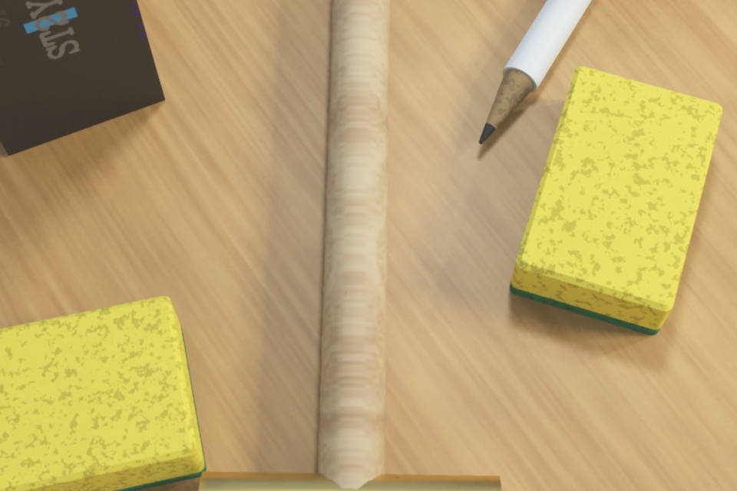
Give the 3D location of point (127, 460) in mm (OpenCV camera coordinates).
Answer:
(-86, 77, 474)

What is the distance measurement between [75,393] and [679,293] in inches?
9.54

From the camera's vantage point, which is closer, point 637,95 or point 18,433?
point 18,433

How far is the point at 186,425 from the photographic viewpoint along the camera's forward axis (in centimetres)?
48.0

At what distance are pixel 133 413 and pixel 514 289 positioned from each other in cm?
16.0

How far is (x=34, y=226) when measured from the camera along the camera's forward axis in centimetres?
55.0

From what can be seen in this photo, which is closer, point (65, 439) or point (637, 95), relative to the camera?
point (65, 439)

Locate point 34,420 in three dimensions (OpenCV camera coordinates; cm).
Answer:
(-12.1, 6.4, 48.0)

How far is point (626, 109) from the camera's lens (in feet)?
1.763

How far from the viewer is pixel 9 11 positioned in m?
0.479

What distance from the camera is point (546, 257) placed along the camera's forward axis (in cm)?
51.1

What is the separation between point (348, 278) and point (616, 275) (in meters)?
0.103

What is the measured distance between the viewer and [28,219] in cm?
55.2

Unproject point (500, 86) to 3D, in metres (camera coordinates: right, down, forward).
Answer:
(0.056, -0.068, 0.565)

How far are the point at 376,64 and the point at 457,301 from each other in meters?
0.106

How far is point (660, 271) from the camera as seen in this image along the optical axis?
50.9cm

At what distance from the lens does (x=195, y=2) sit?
594 millimetres

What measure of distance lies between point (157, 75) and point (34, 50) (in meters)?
0.063

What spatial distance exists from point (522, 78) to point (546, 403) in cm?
13.9

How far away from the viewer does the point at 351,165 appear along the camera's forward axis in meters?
0.533
